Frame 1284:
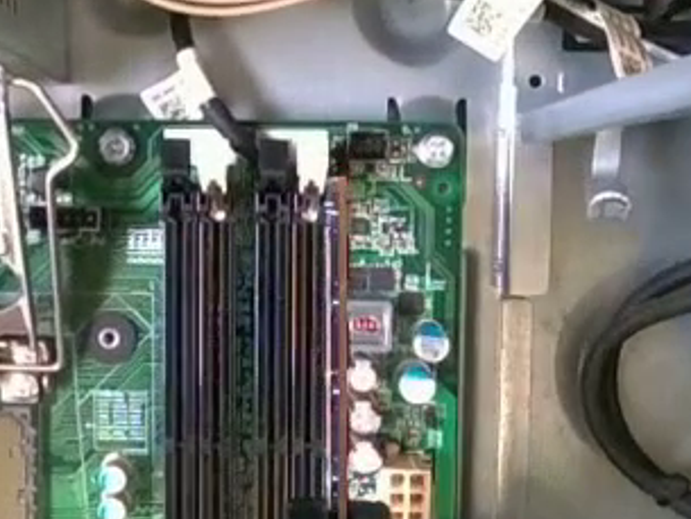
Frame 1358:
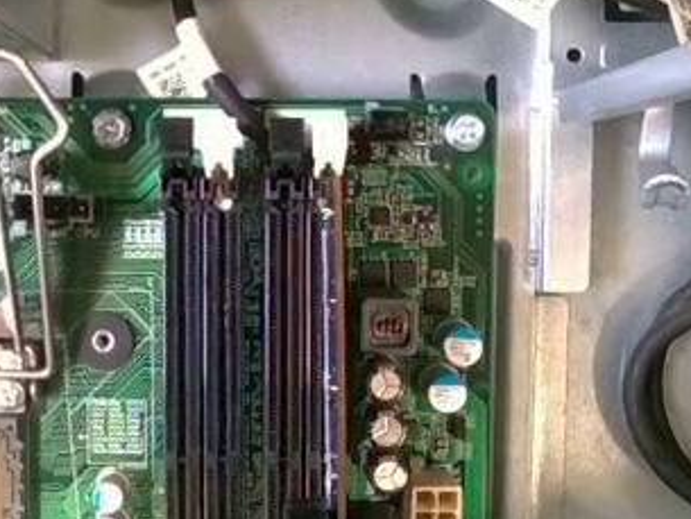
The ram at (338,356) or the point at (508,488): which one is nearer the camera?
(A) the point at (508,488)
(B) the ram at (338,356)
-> (B) the ram at (338,356)
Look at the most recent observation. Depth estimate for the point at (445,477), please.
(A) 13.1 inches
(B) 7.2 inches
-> (B) 7.2 inches
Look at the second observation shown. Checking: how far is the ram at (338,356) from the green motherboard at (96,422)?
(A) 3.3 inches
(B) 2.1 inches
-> (B) 2.1 inches
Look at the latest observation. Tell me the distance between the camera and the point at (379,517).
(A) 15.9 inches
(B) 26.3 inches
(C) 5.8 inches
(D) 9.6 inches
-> (C) 5.8 inches
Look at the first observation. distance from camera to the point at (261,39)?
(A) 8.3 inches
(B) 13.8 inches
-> (A) 8.3 inches
